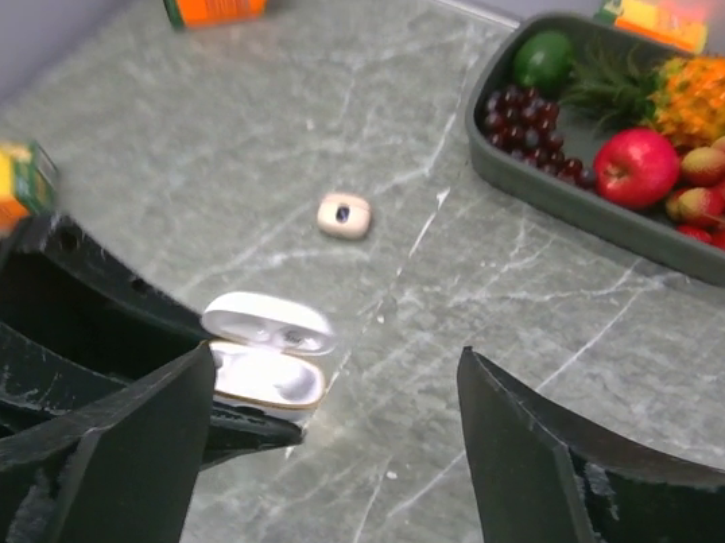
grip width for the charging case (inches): 1.8
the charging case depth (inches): 8.5
